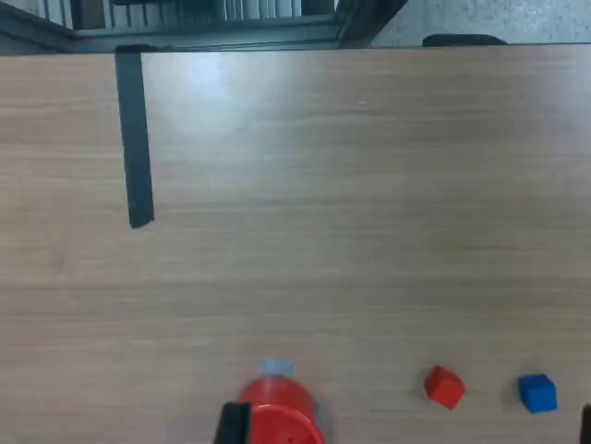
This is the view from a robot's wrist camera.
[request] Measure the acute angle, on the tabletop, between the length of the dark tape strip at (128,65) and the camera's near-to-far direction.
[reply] Around 4 deg.
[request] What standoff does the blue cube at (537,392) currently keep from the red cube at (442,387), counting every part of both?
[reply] Around 2.4 inches.
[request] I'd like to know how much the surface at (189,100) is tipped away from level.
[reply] Around 0 deg.
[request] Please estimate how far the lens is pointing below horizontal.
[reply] Around 80 deg.
